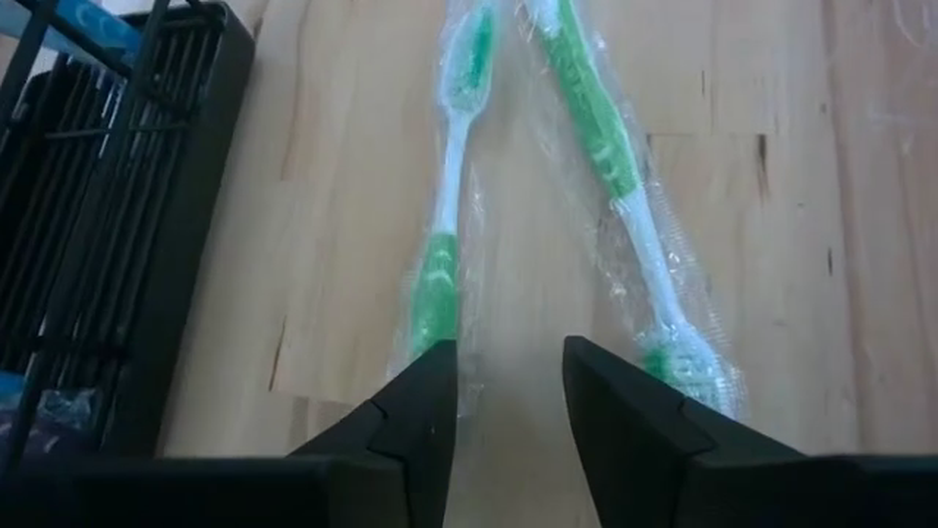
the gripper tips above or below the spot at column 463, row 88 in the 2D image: below
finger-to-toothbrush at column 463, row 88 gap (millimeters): 78
